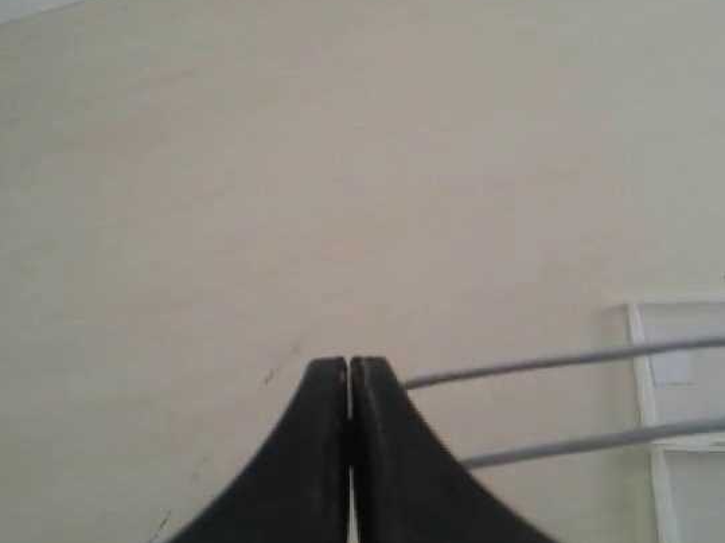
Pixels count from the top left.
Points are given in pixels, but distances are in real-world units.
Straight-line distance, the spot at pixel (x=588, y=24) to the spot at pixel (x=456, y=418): 12.6in.
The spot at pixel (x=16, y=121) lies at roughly 20.6in from the camera.
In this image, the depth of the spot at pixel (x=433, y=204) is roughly 19.2in.
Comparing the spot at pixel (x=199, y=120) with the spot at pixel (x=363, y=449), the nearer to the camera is the spot at pixel (x=363, y=449).
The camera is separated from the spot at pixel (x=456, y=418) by 17.6in.
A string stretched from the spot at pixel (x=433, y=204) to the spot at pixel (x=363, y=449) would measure 15.9in.
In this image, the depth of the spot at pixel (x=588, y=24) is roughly 20.4in.
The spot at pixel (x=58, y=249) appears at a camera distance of 19.4in.
